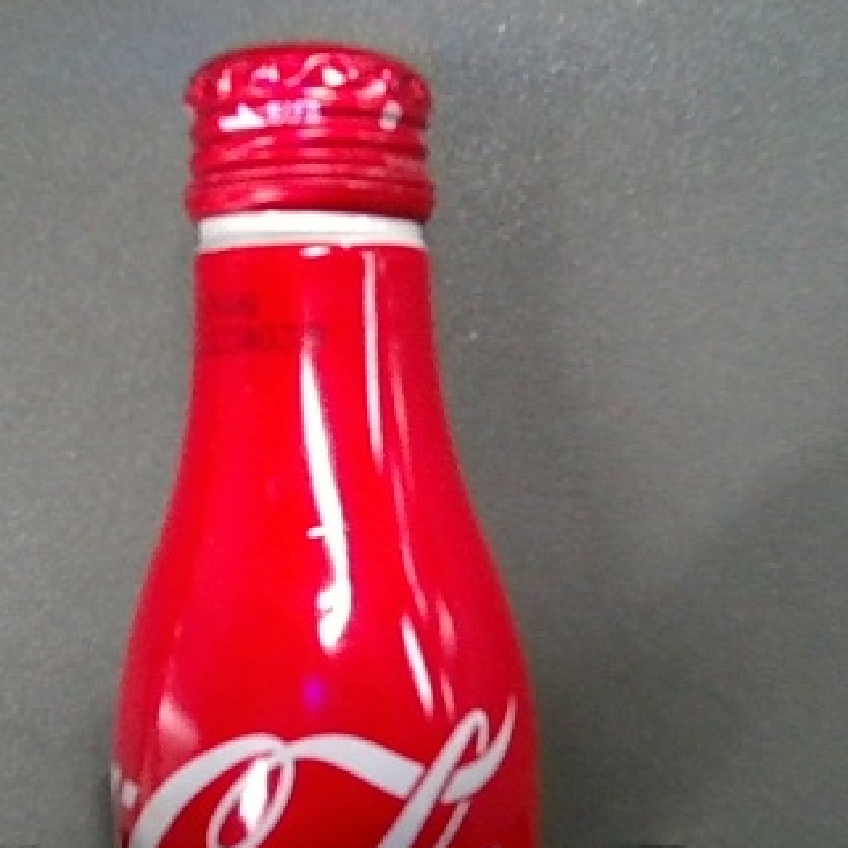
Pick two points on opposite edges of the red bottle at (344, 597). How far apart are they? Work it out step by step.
Real size ≈ 4.1 cm
Opposite edges: (141, 597), (503, 597)
Size in the image = 503 − 141 = 362 px
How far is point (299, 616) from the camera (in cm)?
10.3
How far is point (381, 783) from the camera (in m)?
0.102
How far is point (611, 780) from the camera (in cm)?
15.3
